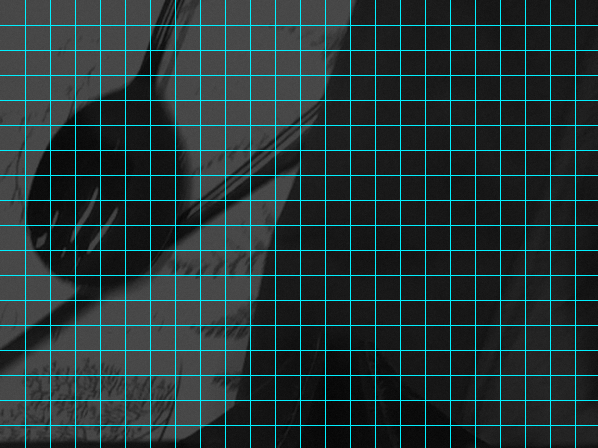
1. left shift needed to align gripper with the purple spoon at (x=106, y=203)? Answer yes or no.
Yes
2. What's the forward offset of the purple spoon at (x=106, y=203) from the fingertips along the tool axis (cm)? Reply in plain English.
Depth-wise, along the approach, the purple spoon at (x=106, y=203) lies in front of the fingers by 2.4 cm.
